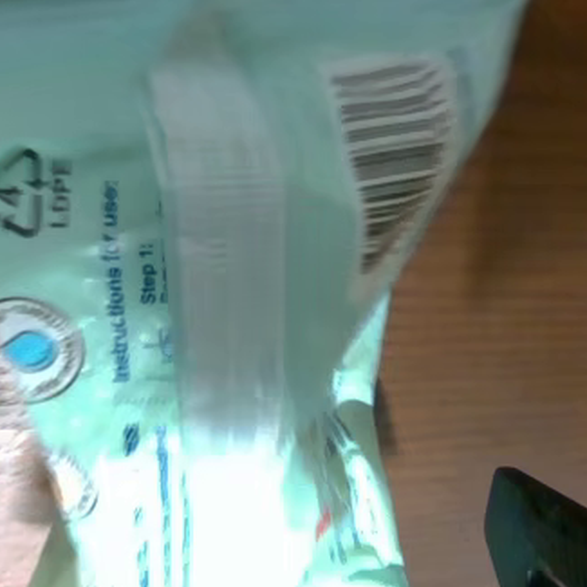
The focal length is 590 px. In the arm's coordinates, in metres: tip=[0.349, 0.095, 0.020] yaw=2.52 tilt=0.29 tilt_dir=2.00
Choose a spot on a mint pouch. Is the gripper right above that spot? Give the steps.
Mint pouch: pixel (176, 156)
Going straight down, the gripper lands at: (219, 530)
Gap right in the image ≈ -0.005 m
Gap up in the image ≈ 0.062 m
Image right, in the arm's axes = (cos(yaw), sin(yaw)) = (cos(2.52), sin(2.52)) = (-0.813, 0.582)
Image up, in the arm's axes = (-sin(yaw), cos(yaw)) = (-0.582, -0.813)
Move = gap right × image right + gap up × image up = -0.005 × (-0.813, 0.582) + 0.062 × (-0.582, -0.813) = (-0.032, -0.053) m
New position = tip + move = (0.349, 0.095) + (-0.032, -0.053) = (0.317, 0.042) m
Distance to move = √((-0.032)² + (-0.053)²) = 0.062 m
Lined up (within 0.02 m)? 0.062 ≥ 0.02, so no
